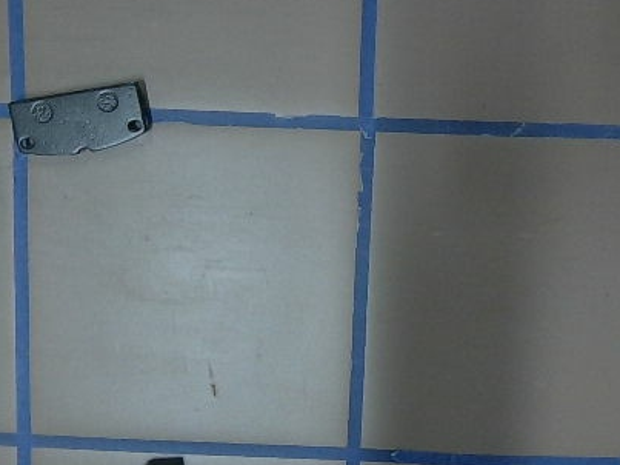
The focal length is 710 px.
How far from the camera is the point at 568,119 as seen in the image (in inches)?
18.80

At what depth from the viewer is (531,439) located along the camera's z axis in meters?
0.515

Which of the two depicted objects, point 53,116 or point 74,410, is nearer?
point 53,116

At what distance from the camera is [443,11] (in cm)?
47.1

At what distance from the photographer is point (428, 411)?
0.516m

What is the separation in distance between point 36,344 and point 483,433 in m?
0.329

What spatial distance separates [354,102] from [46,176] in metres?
0.220

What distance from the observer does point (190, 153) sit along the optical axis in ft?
1.629

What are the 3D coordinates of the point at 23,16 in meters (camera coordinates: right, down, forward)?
(-0.193, -0.146, 0.488)

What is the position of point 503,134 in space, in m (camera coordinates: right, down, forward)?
(0.133, -0.067, 0.482)

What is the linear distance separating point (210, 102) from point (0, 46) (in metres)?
0.147

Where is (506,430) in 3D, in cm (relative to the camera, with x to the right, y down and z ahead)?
(14.3, 14.3, 51.5)

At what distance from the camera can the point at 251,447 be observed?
52.7 centimetres

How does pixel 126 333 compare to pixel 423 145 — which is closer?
pixel 423 145

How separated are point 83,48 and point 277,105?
5.38 inches

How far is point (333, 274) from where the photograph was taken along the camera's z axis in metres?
0.504

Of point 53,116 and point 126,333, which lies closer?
point 53,116

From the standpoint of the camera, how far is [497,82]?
47.6 cm

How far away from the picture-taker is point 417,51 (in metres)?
0.476

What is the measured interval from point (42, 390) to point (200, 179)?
0.637 feet
